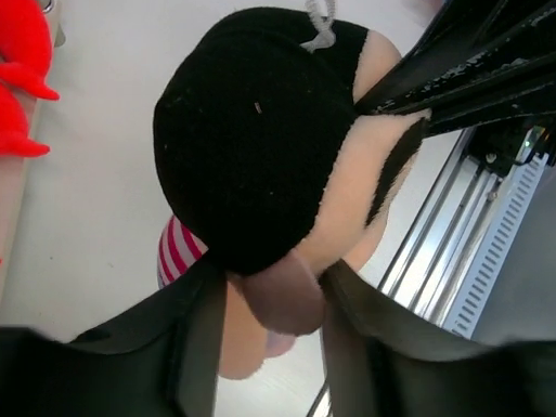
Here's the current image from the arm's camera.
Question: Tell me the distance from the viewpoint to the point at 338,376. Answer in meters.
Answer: 0.096

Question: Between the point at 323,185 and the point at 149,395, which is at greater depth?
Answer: point at 323,185

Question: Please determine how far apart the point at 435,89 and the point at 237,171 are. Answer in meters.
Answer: 0.060

